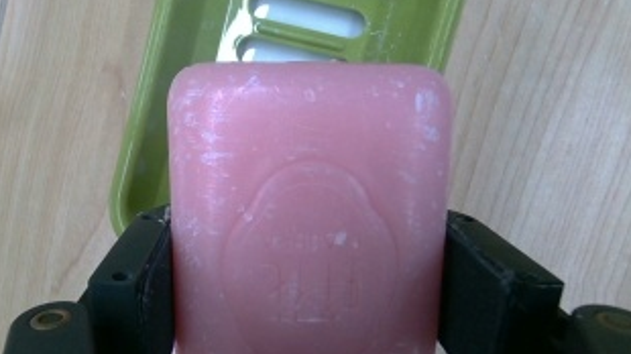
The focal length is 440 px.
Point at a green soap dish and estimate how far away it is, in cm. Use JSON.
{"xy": [218, 23], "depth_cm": 15.8}
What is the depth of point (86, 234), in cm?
18.4
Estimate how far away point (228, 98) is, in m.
0.073
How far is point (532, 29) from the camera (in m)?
0.160
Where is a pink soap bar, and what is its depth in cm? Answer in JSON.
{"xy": [312, 141], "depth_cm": 7.4}
